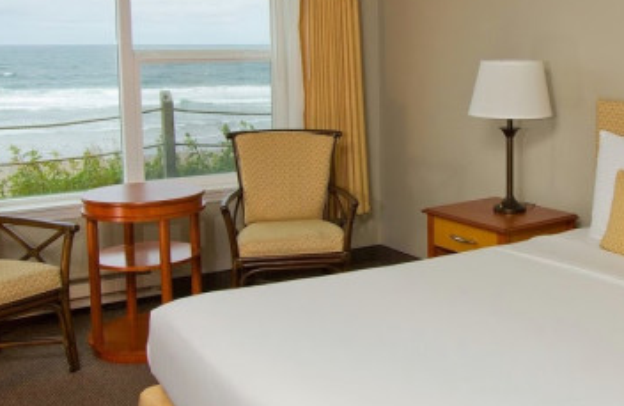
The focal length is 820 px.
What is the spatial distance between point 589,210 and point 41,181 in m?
2.89

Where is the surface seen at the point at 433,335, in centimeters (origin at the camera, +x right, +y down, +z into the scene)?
(34, 36, 228)

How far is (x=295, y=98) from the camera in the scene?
4969 mm

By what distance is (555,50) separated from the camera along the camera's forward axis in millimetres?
3912

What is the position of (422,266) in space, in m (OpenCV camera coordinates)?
(0.41, 0.23, 3.01)

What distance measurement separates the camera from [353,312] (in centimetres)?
252

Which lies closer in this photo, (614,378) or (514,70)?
(614,378)

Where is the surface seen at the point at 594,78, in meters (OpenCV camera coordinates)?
(1.33, -0.58, 3.71)

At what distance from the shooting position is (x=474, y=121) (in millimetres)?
4557

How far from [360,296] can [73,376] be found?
1.71m

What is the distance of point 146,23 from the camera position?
4.76 meters

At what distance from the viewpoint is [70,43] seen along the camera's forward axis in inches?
184

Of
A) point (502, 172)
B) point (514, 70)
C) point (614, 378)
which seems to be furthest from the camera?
point (502, 172)

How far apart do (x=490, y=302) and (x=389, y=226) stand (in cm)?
290

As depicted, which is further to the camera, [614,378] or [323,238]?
[323,238]

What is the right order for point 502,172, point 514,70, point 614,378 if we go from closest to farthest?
point 614,378
point 514,70
point 502,172

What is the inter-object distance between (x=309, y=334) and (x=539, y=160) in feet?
7.22

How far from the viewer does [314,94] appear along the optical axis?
4.99 meters

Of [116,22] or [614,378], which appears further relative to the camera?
[116,22]

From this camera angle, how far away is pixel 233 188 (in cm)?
500

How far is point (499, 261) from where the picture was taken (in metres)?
3.03

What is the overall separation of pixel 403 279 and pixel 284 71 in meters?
2.41

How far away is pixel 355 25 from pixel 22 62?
6.04 ft
